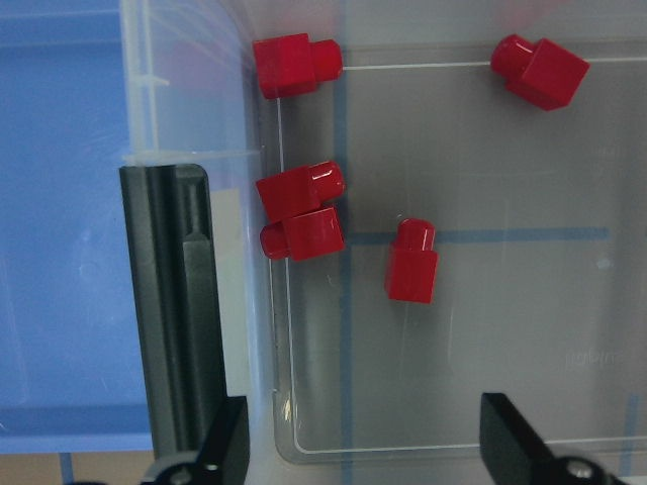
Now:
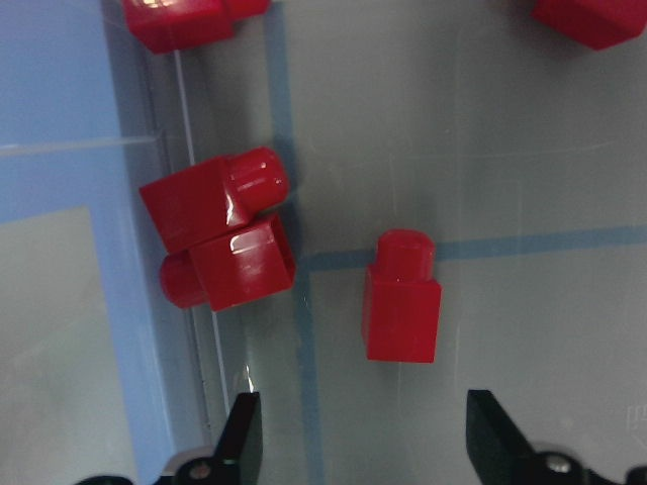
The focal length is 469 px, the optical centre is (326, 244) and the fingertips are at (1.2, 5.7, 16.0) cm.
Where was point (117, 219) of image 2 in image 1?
[240, 200]
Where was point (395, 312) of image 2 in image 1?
[407, 268]
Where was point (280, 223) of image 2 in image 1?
[337, 210]
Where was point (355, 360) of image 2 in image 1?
[378, 304]
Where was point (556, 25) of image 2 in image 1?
[520, 94]
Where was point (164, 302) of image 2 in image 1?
[261, 255]
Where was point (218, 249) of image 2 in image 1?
[301, 221]
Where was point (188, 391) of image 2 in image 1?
[266, 320]
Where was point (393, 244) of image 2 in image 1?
[409, 226]
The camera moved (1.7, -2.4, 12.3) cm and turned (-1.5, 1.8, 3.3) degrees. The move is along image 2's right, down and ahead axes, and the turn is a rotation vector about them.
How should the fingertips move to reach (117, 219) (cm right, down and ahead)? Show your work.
Same point in image 1: (240, 200)
Lens distortion: small
Without the rotation = (240, 200) rotated by (1.5, -1.8, -3.3) degrees = (222, 193)
Disparity in x = 222 - 117 = 105 px
Pixels from centre = 222 - 326 = -104 px
Depth = (focal length × move right - pixels from centre × move ahead) / disparity = (469 × 1.7 - (-104) × 12.3) / 105 = (797.3 - (-1279.2)) / 105 = 2076.5 / 105 = 19.8 cm
Right of the camera = (x - centre x) × depth / focal length = (117 - 326) × 19.8 / 469 = -8.8 cm
Down from the camera = (y - centre y) × depth / focal length = (219 - 244) × 19.8 / 469 = -1.1 cm
Offset = (right, down, depth) - fingertips = (-8.8, -1.1, 19.8) - (1.2, 5.7, 16.0) = (-10.0, -6.8, 3.8) cm
Between the fingers? no
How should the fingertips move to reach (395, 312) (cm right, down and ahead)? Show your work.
Same point in image 1: (407, 268)
Lens distortion: small
Without the rotation = (407, 268) rotated by (1.5, -1.8, -3.3) degrees = (393, 251)
Disparity in y = 251 - 312 = -61 px
Pixels from centre = 251 - 244 = 7 px
Depth = (focal length × move down - pixels from centre × move ahead) / disparity = (469 × (-2.4) - 7 × 12.3) / (-61) = (-1125.6 - 86.1) / (-61) = -1211.7 / (-61) = 19.9 cm
Right of the camera = (x - centre x) × depth / focal length = (395 - 326) × 19.9 / 469 = 2.9 cm
Down from the camera = (y - centre y) × depth / focal length = (312 - 244) × 19.9 / 469 = 2.9 cm
Offset = (right, down, depth) - fingertips = (2.9, 2.9, 19.9) - (1.2, 5.7, 16.0) = (1.7, -2.8, 3.9) cm
Between the fingers? no
